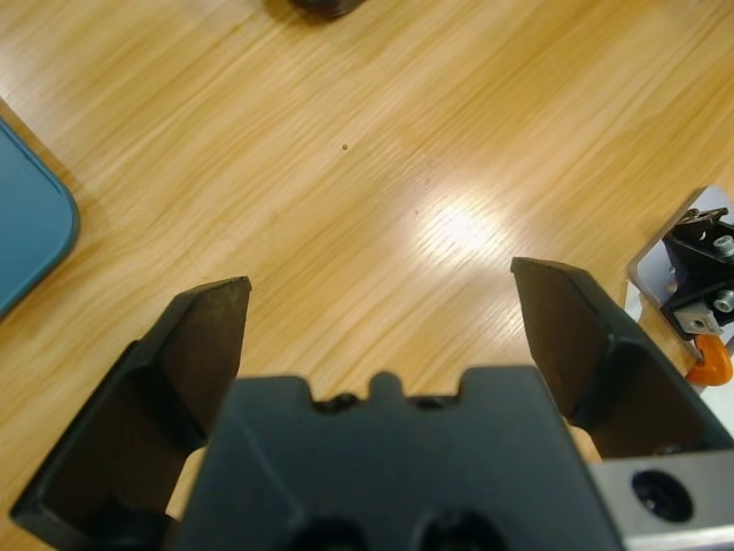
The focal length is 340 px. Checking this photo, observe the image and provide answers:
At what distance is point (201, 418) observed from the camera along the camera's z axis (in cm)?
8.7

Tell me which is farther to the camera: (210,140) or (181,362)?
(210,140)

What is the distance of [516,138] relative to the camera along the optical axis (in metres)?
0.260

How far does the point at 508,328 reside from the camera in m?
0.263

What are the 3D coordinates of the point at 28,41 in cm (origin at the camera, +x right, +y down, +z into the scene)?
(-23.3, -17.2, 21.2)

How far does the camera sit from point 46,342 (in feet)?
0.723

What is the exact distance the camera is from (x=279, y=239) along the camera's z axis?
0.239 meters

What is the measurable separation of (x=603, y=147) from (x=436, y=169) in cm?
14.0

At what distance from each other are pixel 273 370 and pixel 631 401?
21.3 centimetres

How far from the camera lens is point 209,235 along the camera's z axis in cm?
23.3

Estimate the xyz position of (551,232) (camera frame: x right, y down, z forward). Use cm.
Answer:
(13.7, -5.1, 26.6)

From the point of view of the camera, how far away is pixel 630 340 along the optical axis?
0.071 m

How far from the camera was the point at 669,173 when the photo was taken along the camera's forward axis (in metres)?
0.278

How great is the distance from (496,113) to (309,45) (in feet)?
0.473

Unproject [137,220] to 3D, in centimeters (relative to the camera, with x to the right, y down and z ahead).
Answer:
(-15.9, -5.1, 22.6)

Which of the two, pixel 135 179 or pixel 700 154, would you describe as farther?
pixel 700 154

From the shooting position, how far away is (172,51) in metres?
0.226

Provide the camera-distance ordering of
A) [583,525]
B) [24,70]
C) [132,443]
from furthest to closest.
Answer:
[24,70] > [132,443] > [583,525]

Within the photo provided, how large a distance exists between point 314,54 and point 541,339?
246 millimetres

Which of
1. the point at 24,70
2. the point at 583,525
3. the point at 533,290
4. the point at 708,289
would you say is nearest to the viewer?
the point at 583,525

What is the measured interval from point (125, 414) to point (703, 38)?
473mm

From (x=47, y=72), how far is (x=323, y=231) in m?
0.210
